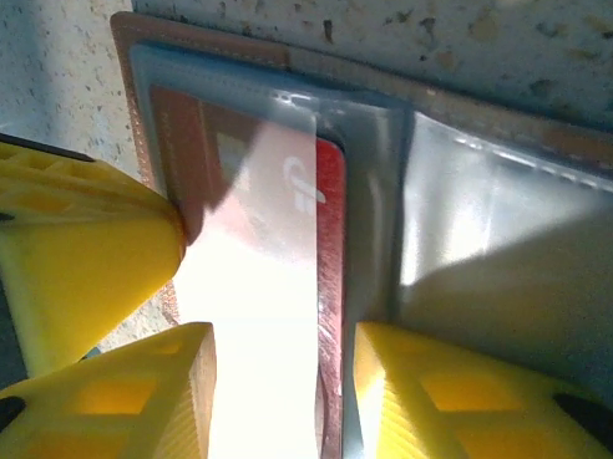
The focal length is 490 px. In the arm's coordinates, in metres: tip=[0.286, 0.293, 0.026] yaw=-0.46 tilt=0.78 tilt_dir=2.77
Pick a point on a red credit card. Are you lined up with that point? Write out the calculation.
Red credit card: pixel (295, 199)
Spot straight below the gripper: (318, 319)
Gap right in the image ≈ -0.006 m
Gap up in the image ≈ 0.026 m
Image right, in the arm's axes = (cos(yaw), sin(yaw)) = (cos(-0.46), sin(-0.46)) = (0.896, -0.444)
Image up, in the arm's axes = (-sin(yaw), cos(yaw)) = (0.444, 0.896)
Move = gap right × image right + gap up × image up = -0.006 × (0.896, -0.444) + 0.026 × (0.444, 0.896) = (0.006, 0.026) m
Target = tip + move = (0.286, 0.293) + (0.006, 0.026) = (0.292, 0.319) m
Length of the move = √(0.006² + 0.026²) = 0.027 m
Lined up (within 0.02 m)? 0.027 ≥ 0.02, so no
